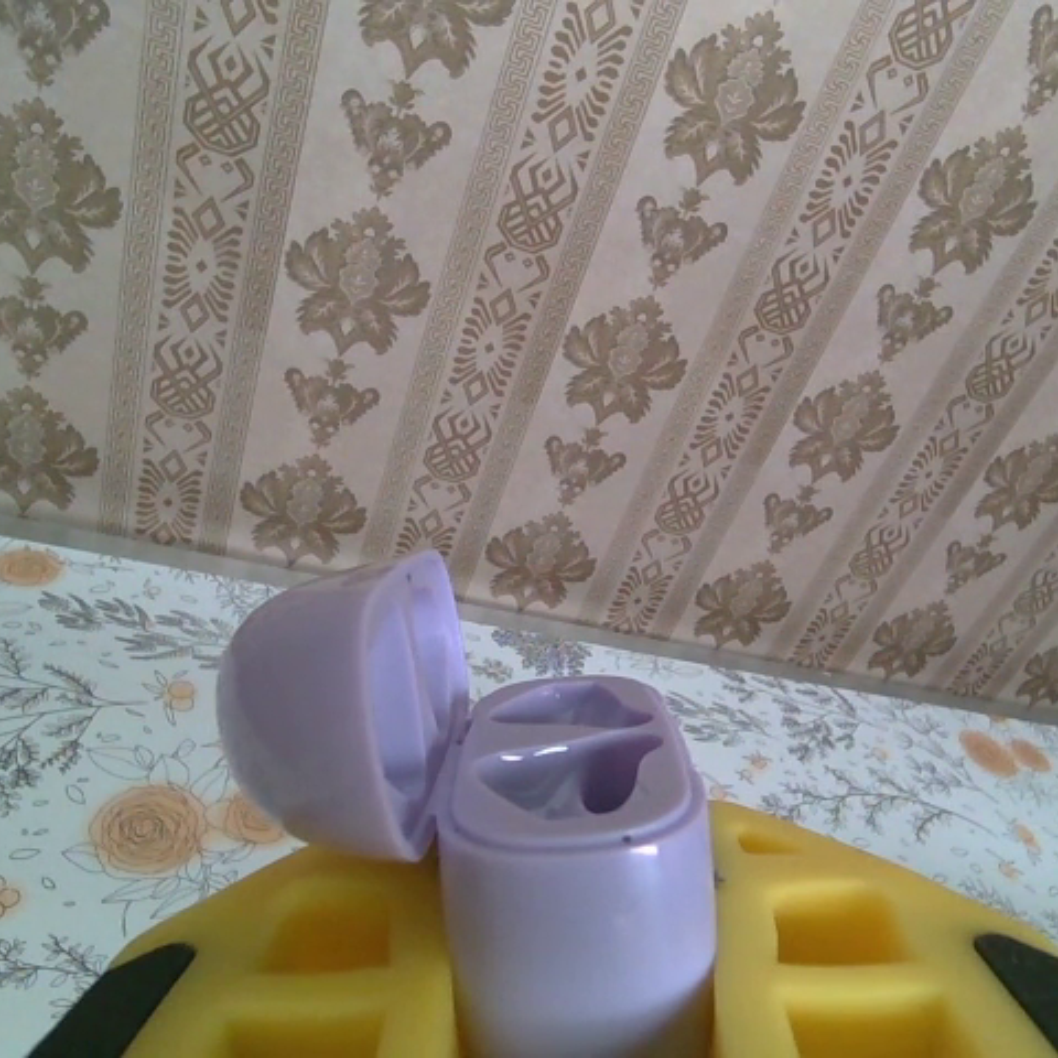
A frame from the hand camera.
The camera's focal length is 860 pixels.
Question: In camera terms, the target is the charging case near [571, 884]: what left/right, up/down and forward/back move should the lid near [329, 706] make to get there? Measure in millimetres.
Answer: right 18, down 11 and back 6

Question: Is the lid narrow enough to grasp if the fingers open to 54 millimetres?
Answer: yep

